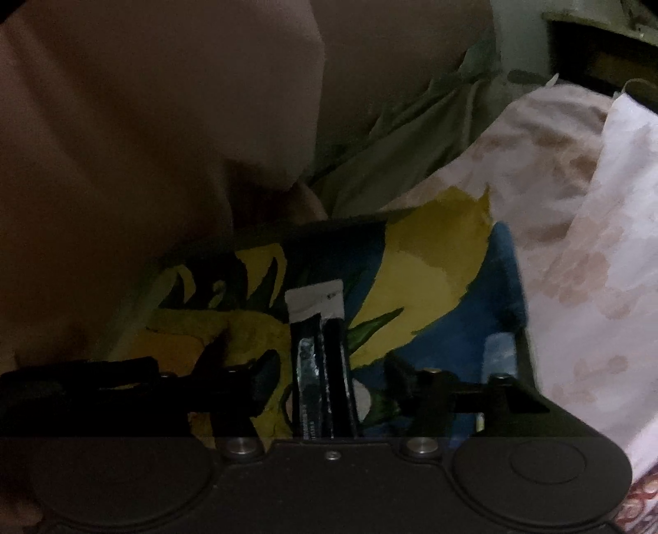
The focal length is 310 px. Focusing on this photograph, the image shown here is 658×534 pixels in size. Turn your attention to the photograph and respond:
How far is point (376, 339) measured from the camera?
197mm

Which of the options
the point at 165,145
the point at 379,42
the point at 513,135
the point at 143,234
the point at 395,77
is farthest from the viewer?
the point at 395,77

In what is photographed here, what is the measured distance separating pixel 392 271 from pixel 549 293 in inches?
4.57

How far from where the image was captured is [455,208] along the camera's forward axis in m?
0.20

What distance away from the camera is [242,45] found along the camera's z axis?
0.14 meters

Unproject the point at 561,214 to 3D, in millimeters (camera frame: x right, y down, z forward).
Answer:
(174, -53, 181)

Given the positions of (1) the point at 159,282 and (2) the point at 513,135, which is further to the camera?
(1) the point at 159,282

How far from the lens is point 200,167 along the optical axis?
20.5 centimetres

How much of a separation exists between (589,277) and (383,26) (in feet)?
1.24

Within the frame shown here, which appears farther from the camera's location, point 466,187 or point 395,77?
point 395,77

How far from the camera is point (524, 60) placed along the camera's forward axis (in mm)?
387

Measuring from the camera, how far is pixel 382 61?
32.4 cm

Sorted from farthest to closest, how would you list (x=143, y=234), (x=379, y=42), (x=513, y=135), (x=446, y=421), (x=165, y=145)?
(x=379, y=42) > (x=143, y=234) > (x=513, y=135) > (x=165, y=145) > (x=446, y=421)

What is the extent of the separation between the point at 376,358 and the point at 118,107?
0.27 m

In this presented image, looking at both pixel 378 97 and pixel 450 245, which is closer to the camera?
pixel 450 245

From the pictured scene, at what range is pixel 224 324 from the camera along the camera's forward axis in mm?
259

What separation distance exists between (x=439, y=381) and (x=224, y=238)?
261mm

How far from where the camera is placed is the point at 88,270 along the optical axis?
0.896 ft

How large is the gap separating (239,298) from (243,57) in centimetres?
20.3

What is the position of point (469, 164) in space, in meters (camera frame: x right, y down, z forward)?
(0.131, -0.114, 0.256)

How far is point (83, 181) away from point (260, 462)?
0.959ft

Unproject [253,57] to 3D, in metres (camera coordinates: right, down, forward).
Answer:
(-0.048, -0.139, 0.146)

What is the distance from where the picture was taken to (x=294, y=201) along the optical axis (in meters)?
0.30
